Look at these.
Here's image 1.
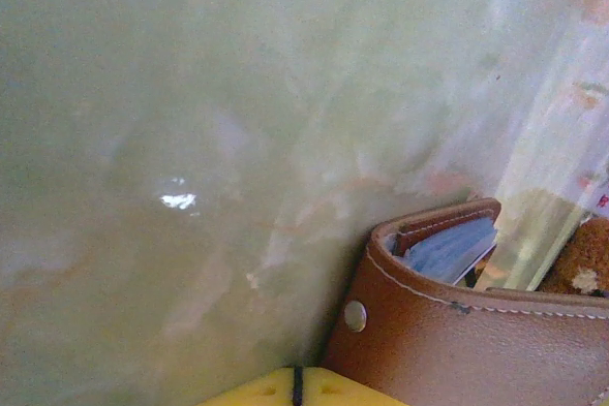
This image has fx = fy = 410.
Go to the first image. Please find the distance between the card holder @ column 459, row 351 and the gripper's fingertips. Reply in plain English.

Straight-line range from the fingertips to the card holder @ column 459, row 351: 3.6 centimeters.

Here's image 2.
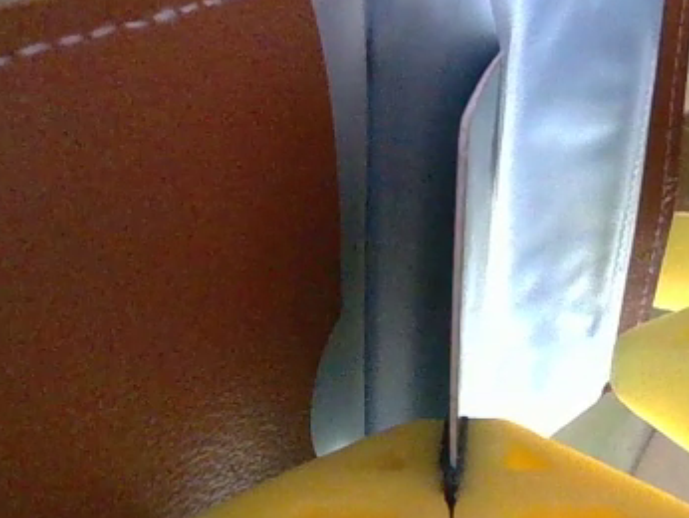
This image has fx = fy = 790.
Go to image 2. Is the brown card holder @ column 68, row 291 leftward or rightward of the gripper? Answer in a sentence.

To center on the brown card holder @ column 68, row 291, the arm must translate left.

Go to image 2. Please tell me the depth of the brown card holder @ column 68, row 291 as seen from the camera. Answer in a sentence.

Seen from the camera, the brown card holder @ column 68, row 291 lies at a depth of 7.1 centimeters.

